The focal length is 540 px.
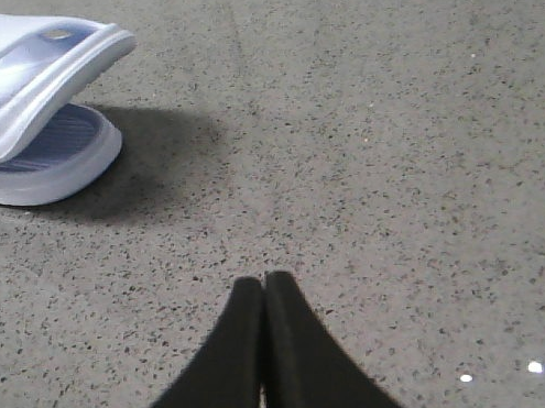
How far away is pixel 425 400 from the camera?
200 millimetres

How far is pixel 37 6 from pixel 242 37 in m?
0.29

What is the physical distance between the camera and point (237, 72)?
39.0 cm

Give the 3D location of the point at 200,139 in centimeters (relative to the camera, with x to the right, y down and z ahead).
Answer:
(-4.6, -4.1, 34.0)

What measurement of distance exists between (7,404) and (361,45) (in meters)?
0.30

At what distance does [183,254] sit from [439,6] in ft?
0.88

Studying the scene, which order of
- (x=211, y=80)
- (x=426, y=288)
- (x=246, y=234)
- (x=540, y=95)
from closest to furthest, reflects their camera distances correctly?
(x=426, y=288)
(x=246, y=234)
(x=540, y=95)
(x=211, y=80)

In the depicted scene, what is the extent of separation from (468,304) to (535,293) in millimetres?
26

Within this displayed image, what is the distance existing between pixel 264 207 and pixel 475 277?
10.8cm

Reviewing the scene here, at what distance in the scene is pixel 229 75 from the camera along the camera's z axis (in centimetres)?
38.8

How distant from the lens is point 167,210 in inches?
11.81

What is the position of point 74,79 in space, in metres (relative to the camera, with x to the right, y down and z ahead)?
(-0.087, -0.055, 0.235)

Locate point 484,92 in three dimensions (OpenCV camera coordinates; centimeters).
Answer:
(12.3, -6.5, 31.3)

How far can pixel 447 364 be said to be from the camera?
208 millimetres

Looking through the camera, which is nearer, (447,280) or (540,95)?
(447,280)

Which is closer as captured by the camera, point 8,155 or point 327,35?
point 8,155

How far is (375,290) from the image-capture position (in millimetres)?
236

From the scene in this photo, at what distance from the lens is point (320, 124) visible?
1.066 ft

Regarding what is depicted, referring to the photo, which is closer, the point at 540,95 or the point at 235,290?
the point at 235,290

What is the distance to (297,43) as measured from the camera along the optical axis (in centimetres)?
39.9

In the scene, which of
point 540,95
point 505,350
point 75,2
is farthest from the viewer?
point 75,2

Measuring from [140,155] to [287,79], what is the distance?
0.371ft

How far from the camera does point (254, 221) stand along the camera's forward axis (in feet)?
0.92
